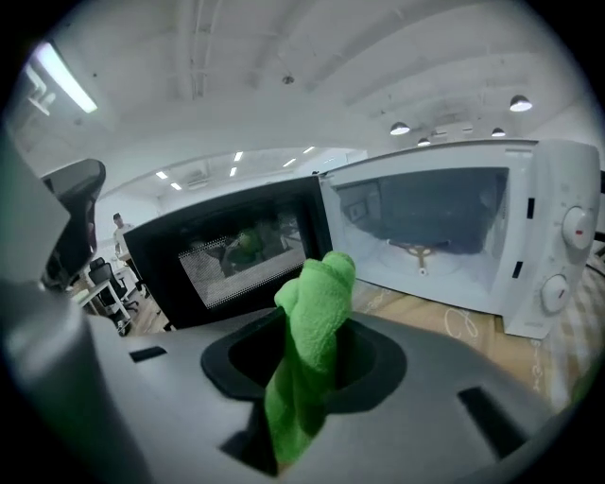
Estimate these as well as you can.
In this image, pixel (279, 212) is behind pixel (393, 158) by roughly 87 millimetres.
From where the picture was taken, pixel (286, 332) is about 89 millimetres away.
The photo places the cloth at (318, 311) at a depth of 84 millimetres.
